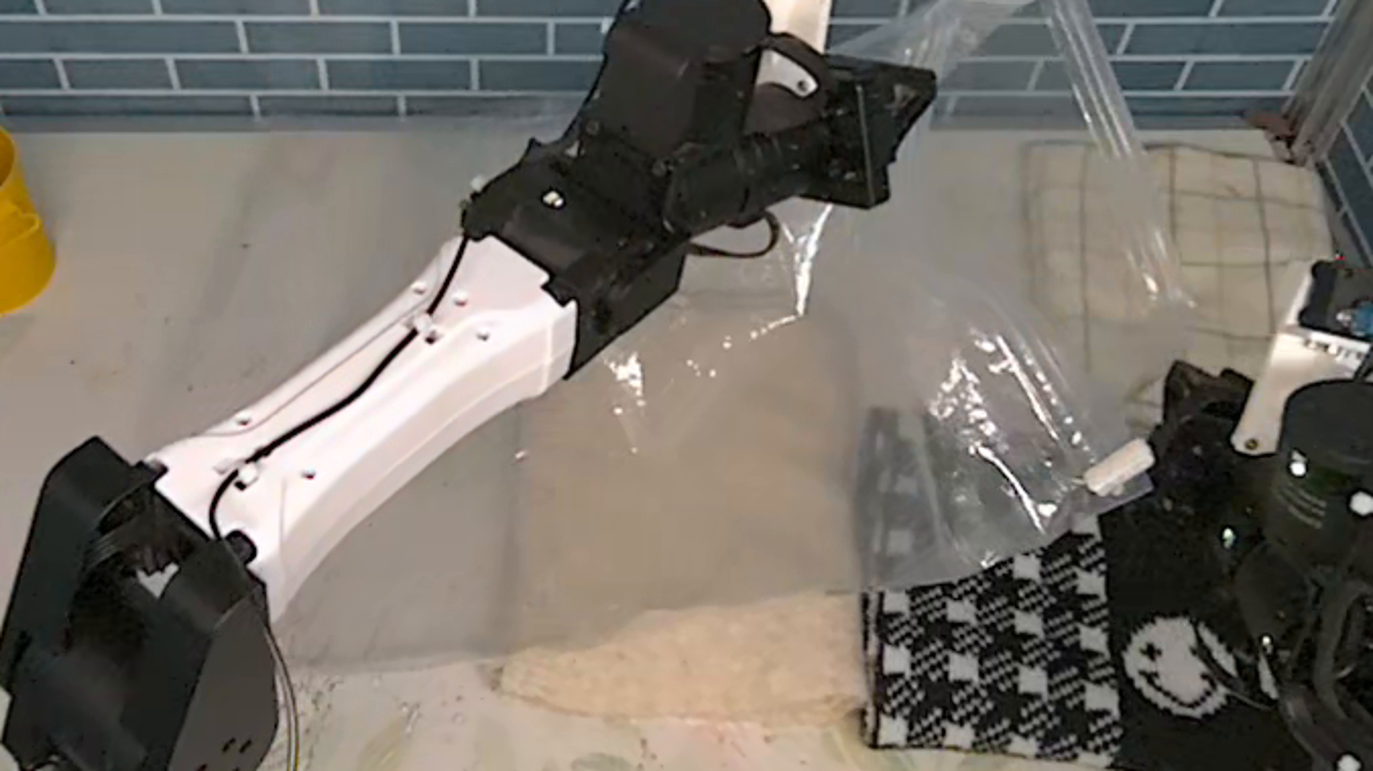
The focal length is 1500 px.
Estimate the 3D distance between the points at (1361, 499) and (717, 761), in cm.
46.2
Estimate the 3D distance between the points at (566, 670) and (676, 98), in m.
0.410
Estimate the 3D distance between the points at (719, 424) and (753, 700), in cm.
16.6
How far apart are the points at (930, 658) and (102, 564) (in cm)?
53.7
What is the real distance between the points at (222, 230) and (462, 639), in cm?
38.8
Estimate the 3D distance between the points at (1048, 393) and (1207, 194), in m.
0.497
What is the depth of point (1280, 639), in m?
0.589
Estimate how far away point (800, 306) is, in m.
0.836
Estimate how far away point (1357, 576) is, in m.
0.548
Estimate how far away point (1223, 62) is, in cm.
122.9
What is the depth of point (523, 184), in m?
0.649
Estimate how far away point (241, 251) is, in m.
1.140
